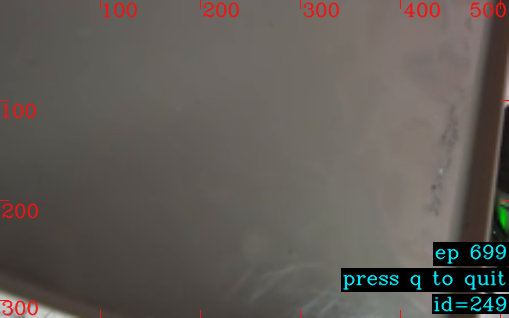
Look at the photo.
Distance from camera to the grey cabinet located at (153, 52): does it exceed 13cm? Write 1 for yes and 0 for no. 0
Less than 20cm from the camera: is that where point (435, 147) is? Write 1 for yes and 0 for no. 1
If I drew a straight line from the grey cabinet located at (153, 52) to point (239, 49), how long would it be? 2.1cm
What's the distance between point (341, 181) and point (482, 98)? 8.7cm
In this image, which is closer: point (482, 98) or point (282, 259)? point (282, 259)
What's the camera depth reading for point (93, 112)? 8.5cm
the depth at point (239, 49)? 10.3cm
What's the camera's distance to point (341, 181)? 10.8cm
